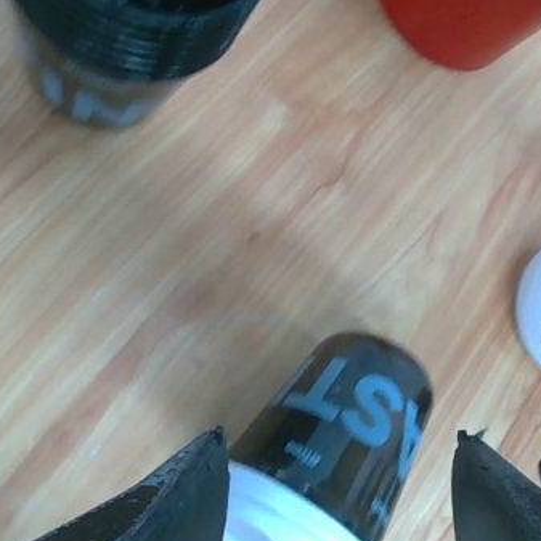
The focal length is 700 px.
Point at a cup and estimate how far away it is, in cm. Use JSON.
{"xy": [321, 455], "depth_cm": 28.4}
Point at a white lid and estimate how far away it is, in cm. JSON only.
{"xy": [284, 533], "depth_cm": 27.0}
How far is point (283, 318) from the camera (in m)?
0.362
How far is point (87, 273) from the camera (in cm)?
32.0
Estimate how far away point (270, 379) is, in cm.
35.8
